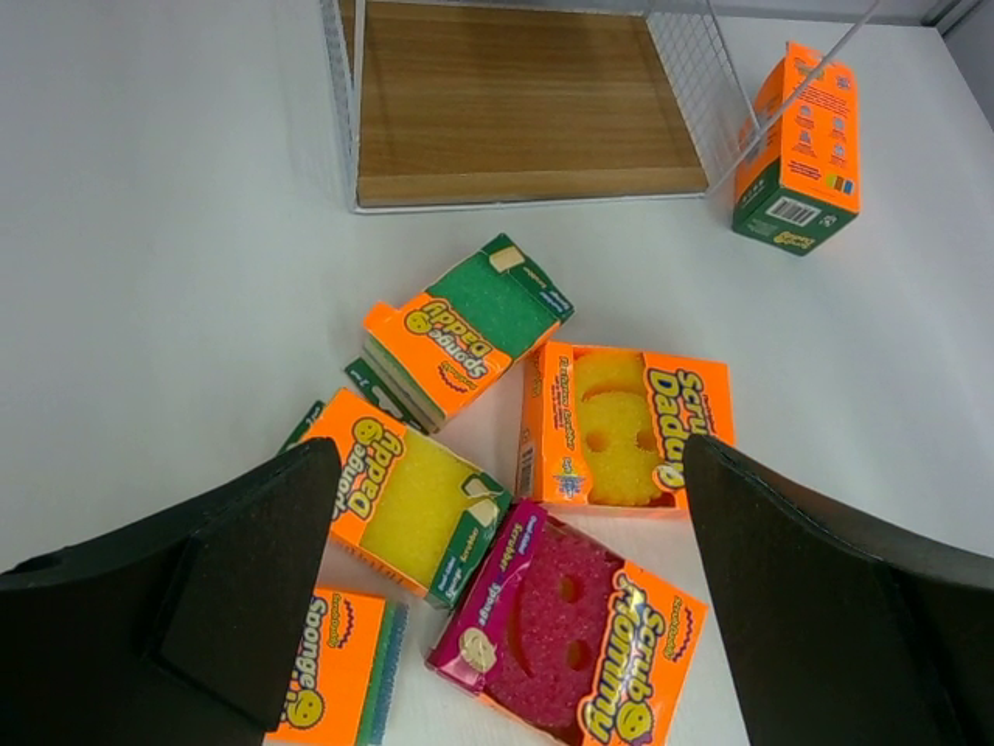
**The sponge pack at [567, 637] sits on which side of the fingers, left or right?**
right

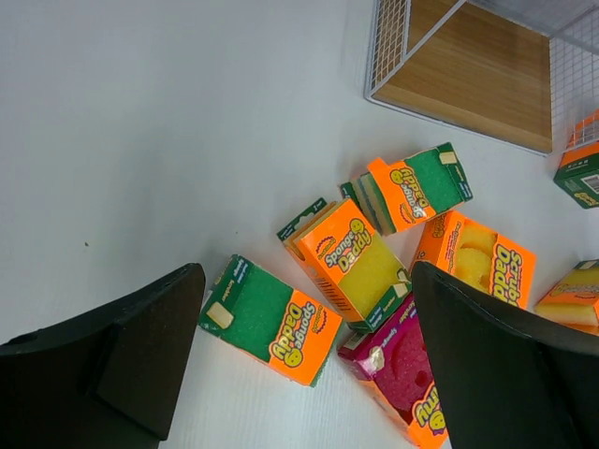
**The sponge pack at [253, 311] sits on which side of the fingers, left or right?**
left

